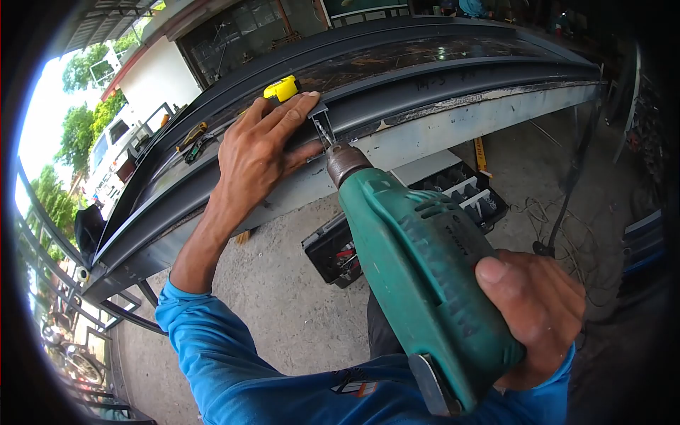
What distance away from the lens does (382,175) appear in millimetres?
129

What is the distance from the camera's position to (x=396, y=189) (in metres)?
0.119

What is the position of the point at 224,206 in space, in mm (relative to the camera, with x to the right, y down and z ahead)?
(-132, -3, 207)

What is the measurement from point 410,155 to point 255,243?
3.814ft

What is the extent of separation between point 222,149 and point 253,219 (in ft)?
0.449

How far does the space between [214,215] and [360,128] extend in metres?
0.198

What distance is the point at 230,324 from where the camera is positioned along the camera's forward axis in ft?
0.843

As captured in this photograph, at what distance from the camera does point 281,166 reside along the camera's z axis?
8.01 inches

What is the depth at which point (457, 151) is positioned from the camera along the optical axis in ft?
4.064

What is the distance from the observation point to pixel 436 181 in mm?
1068

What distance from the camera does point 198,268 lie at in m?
0.228

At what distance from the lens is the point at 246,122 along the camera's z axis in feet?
0.597

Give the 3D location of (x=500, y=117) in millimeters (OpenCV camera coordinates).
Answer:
(271, -162, 289)

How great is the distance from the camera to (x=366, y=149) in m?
0.279

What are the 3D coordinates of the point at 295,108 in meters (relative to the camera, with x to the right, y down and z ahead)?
(-0.050, -0.097, 0.190)
